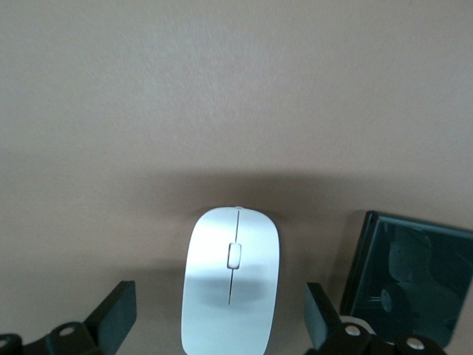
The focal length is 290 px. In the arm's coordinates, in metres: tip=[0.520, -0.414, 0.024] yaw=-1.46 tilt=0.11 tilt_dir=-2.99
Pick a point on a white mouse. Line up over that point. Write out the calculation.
White mouse: at (232, 292)
Where the gripper would land: (221, 277)
Gap right in the picture ≈ 0.006 m
Gap up in the picture ≈ -0.010 m
Picture right, in the arm's axes = (cos(yaw), sin(yaw)) = (cos(-1.46), sin(-1.46)) = (0.111, -0.994)
Picture up, in the arm's axes = (-sin(yaw), cos(yaw)) = (0.994, 0.111)
Move = gap right × picture right + gap up × picture up = 0.006 × (0.111, -0.994) + (-0.010) × (0.994, 0.111) = (-0.009, -0.007) m
New position = tip + move = (0.520, -0.414) + (-0.009, -0.007) = (0.511, -0.421) m
Length of the move = √((-0.009)² + (-0.007)²) = 0.011 m
Lined up to begin with (within 0.02 m)? 0.011 < 0.02, so yes
